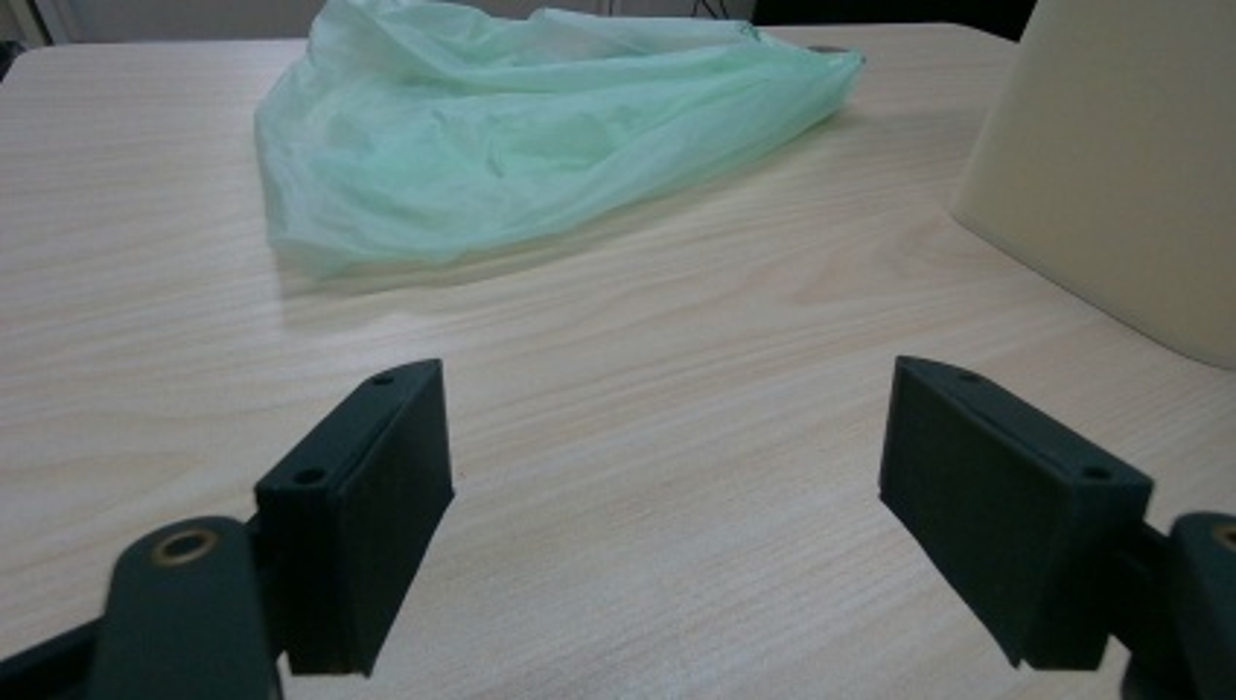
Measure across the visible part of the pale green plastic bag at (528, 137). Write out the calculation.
Real size ~ 27.0 cm
Edge pixels: (257, 137), (794, 137)
Apparent size = 794 - 257 = 537 px
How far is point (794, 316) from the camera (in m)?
0.24
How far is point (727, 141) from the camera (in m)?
0.32
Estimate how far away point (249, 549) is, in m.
0.06
